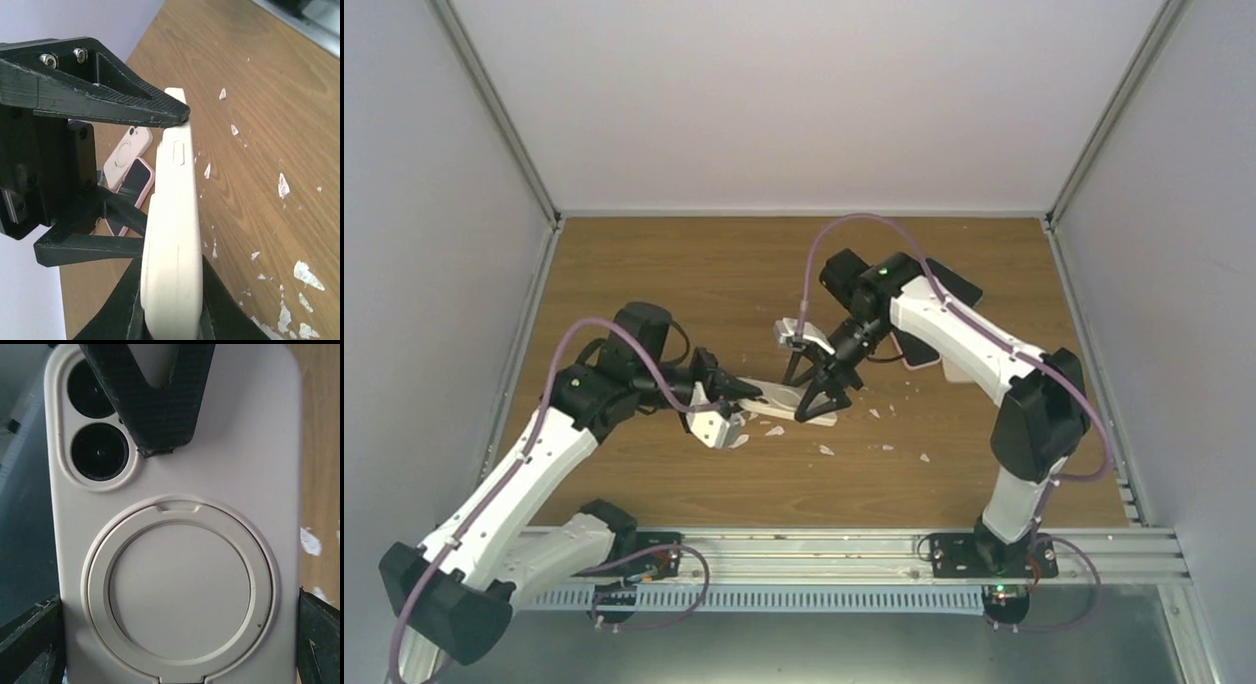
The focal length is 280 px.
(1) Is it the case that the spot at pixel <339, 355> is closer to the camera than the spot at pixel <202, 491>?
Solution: no
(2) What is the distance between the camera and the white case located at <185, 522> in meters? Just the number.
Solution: 0.081
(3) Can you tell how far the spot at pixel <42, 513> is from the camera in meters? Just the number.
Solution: 0.521
